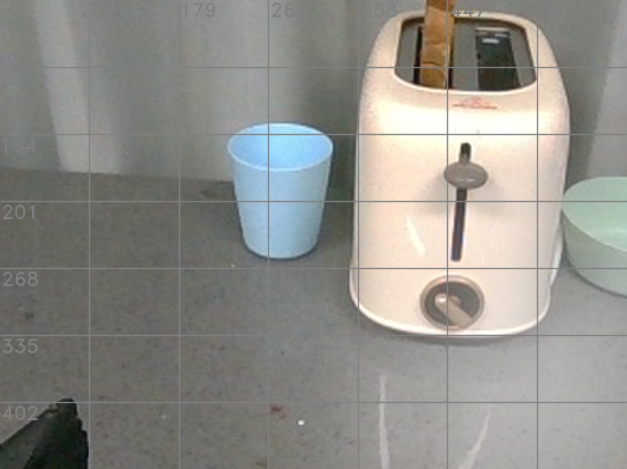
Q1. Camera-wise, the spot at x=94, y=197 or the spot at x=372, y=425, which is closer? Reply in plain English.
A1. It's the spot at x=372, y=425.

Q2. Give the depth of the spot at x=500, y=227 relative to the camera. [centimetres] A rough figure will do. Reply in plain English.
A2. About 50 centimeters from the camera.

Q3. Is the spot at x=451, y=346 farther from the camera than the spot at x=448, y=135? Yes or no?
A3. Yes

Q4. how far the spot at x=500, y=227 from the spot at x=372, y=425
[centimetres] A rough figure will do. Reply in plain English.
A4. Just about 14 centimeters.

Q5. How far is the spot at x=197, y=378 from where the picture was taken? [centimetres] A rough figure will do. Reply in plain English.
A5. About 54 centimeters.

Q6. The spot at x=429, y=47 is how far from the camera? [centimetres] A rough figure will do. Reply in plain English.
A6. Its depth is about 54 centimeters.

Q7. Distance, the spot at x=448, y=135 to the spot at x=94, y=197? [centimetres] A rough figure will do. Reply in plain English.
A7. Looks like 37 centimeters.

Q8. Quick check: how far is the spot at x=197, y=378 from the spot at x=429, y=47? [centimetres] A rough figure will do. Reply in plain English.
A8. It comes to 25 centimeters.

